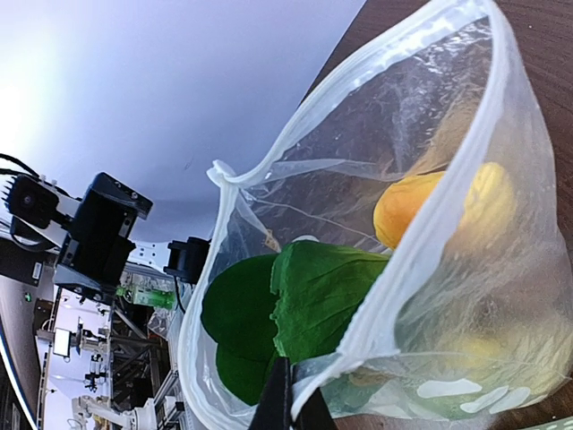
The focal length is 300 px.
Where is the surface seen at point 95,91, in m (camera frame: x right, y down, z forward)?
(-0.405, -0.251, 0.504)

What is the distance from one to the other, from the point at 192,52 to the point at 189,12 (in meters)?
0.08

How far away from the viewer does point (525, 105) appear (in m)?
0.23

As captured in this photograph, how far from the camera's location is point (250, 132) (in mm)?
671

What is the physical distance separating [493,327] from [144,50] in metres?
0.68

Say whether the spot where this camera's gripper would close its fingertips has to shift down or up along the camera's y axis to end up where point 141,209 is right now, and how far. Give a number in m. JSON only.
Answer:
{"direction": "up", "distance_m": 0.058}

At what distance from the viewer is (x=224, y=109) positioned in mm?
622

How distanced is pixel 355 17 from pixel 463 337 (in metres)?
0.60

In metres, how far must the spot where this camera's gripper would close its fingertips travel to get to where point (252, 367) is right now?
0.04

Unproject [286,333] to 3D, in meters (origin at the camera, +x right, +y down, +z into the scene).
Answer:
(-0.002, 0.049, 0.117)

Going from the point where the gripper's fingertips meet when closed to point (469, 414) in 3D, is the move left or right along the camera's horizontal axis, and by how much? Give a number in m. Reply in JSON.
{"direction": "right", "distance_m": 0.144}

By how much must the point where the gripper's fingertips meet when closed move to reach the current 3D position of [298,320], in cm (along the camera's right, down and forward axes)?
(0.2, -1.0, 2.8)

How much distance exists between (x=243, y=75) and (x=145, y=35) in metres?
0.22

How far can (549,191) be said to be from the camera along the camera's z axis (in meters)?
0.20

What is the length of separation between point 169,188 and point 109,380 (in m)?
3.02

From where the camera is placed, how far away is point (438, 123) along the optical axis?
0.31 meters

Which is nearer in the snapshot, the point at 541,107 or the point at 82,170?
the point at 541,107

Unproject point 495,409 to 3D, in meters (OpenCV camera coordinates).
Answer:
(0.167, 0.161, 0.172)

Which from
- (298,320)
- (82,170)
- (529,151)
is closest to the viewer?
(298,320)

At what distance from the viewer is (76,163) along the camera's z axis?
1.908 feet

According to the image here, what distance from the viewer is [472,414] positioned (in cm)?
17.9

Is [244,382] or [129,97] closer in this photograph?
[244,382]

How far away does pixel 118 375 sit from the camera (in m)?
2.58

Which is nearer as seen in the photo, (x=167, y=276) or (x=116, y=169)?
(x=116, y=169)

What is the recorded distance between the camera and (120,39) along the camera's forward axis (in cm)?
46.0

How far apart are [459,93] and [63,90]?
70.3 cm

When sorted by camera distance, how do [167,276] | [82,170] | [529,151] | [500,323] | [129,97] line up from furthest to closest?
[167,276], [82,170], [129,97], [529,151], [500,323]
